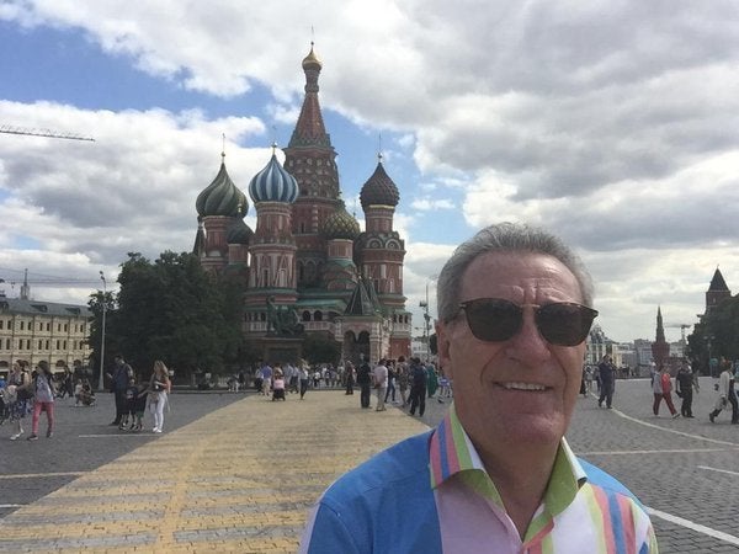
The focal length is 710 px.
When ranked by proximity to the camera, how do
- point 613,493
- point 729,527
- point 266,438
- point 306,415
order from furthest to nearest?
point 306,415, point 266,438, point 729,527, point 613,493

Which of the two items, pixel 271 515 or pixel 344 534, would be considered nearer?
pixel 344 534

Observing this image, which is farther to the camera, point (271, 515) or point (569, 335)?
point (271, 515)

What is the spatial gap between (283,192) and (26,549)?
65602 mm

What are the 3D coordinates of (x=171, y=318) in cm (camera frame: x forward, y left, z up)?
(4159, 1153, -241)

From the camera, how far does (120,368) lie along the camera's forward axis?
56.5ft

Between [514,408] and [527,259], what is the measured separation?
15.5 inches

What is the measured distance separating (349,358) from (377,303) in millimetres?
8982

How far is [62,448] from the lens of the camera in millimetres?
13164

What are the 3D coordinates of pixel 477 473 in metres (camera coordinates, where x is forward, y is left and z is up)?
(1.69, -0.25, -0.46)

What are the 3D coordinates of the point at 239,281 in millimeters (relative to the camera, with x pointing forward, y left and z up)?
(72562, 13227, -439)

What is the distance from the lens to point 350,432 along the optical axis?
14828 mm

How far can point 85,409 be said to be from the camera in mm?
24406

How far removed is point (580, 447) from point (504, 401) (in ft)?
38.9

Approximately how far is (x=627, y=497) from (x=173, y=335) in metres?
41.3

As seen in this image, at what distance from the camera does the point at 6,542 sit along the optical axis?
6.25 m

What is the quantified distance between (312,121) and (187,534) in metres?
76.3

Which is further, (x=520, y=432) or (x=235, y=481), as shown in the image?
(x=235, y=481)

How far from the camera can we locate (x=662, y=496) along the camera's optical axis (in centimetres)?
840

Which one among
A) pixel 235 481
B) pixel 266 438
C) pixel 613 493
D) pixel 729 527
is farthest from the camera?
pixel 266 438

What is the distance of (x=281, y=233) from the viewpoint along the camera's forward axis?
69688 millimetres

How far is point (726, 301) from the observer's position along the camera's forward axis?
77.0 meters

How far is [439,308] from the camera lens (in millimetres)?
1978
